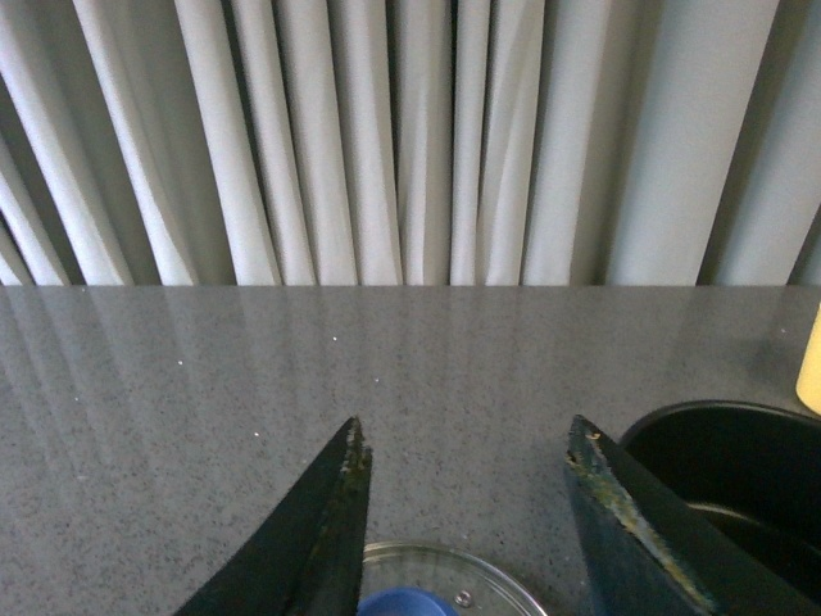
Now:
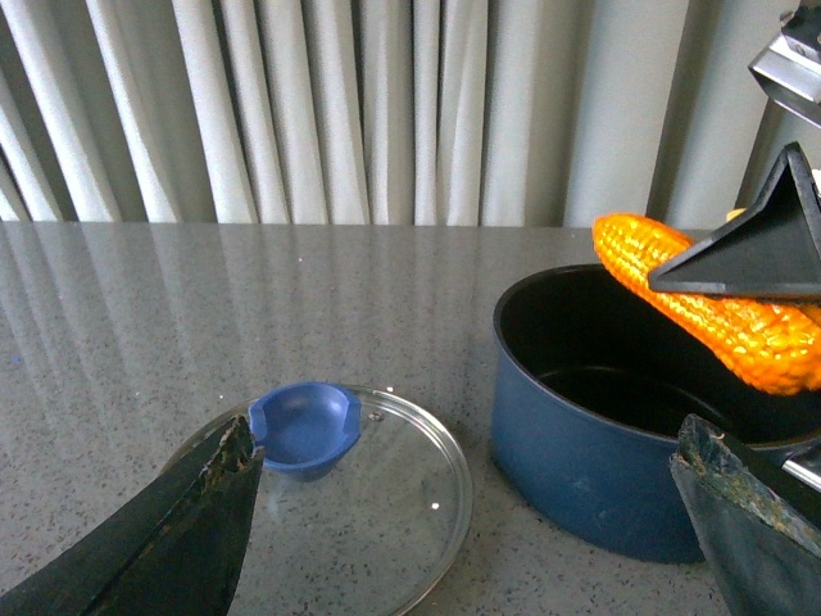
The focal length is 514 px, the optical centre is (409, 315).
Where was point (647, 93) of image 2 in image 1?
[709, 150]
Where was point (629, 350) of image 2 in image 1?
[734, 490]
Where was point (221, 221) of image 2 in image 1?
[241, 283]
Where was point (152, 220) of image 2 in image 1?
[165, 282]
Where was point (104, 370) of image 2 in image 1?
[135, 511]
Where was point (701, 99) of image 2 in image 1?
[765, 154]
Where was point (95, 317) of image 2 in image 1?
[116, 427]
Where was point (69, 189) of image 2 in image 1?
[76, 252]
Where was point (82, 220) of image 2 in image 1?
[90, 283]
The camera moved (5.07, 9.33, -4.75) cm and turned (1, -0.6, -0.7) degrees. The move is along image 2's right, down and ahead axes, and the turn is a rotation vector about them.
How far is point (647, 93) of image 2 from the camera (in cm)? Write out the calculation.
Match in image 1: (709, 150)
Lens distortion: small
Without the rotation = (709, 150) rotated by (-1, 0.6, 0.7) degrees = (717, 163)
Parallax in x = 717 - 647 = 70 px
Pixels from centre = 717 - 409 = 308 px
Depth = (focal length · move right - pixels from centre · move ahead) / parallax = (514 · 5.07 - 308 · (-4.75)) / 70 = (2605.98 - (-1463)) / 70 = 4068.98 / 70 = 58.1 cm
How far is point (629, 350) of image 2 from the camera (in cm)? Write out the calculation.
Match in image 1: (734, 490)
Lens distortion: small
Without the rotation = (734, 490) rotated by (-1, 0.6, 0.7) degrees = (741, 505)
Parallax in y = 505 - 350 = 155 px
Pixels from centre = 505 - 315 = 190 px
Depth = (focal length · move down - pixels from centre · move ahead) / parallax = (514 · 9.33 - 190 · (-4.75)) / 155 = (4795.62 - (-902.5)) / 155 = 5698.12 / 155 = 36.8 cm
